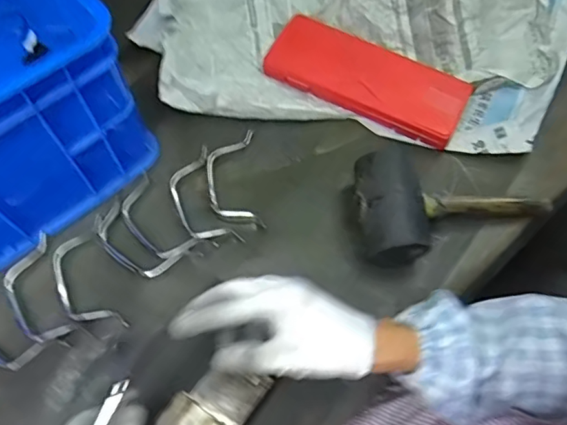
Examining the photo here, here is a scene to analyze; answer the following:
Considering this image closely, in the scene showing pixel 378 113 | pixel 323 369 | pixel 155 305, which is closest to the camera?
pixel 323 369

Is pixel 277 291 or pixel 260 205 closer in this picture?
pixel 277 291

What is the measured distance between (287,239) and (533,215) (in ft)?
0.971

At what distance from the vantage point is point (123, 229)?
573 millimetres

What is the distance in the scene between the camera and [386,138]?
0.640m

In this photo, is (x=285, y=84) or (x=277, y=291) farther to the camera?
(x=285, y=84)

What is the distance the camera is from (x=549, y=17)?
0.636m

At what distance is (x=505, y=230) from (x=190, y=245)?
0.374 metres

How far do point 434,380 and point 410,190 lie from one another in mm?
214

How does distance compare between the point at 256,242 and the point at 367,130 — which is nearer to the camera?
the point at 256,242

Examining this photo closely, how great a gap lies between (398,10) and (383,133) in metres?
0.167

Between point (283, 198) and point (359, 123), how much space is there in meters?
0.148

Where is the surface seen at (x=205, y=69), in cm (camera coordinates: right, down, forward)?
(-9.6, -17.9, 66.0)

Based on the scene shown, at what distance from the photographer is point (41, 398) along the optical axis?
1.690 feet

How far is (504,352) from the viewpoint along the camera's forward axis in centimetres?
40.3

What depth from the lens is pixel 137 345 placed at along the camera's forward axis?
533 mm

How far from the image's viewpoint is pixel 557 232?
1.561 metres

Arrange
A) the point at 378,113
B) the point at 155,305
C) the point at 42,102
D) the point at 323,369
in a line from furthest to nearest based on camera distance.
the point at 378,113 → the point at 155,305 → the point at 42,102 → the point at 323,369

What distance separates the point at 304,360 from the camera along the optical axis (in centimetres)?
37.6

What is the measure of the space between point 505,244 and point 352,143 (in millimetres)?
231

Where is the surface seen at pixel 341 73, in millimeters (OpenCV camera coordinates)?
(74, -172, 637)

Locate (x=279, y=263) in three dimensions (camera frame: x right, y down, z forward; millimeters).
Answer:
(-2, 57, 576)

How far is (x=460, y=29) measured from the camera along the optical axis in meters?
0.661
